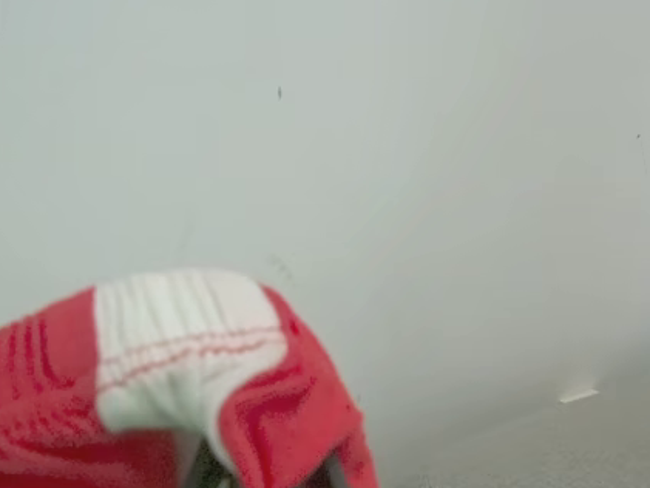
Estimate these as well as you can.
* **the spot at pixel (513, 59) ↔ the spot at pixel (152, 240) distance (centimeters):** 44.9
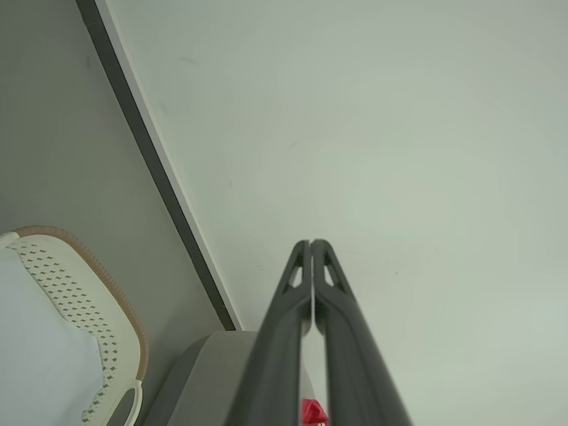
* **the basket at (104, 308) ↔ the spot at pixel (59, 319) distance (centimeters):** 7.3
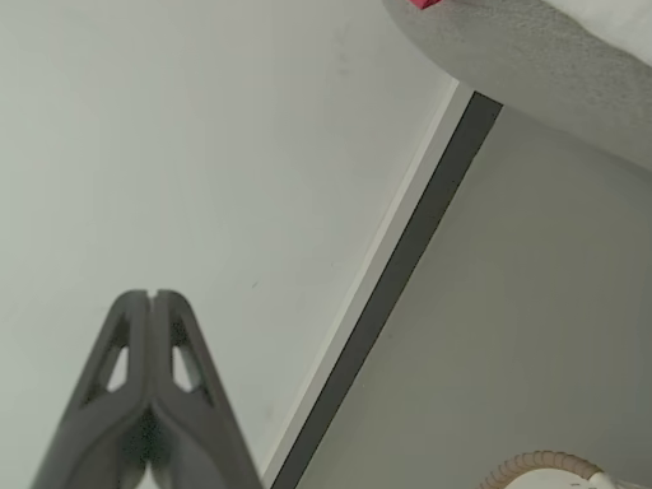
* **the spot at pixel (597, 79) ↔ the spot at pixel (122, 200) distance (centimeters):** 51.5
